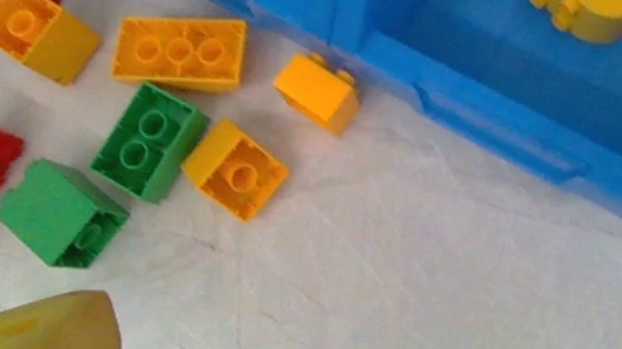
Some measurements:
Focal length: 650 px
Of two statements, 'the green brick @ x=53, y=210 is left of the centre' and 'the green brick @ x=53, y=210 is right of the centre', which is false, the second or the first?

the second

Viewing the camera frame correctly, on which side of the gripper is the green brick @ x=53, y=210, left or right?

left

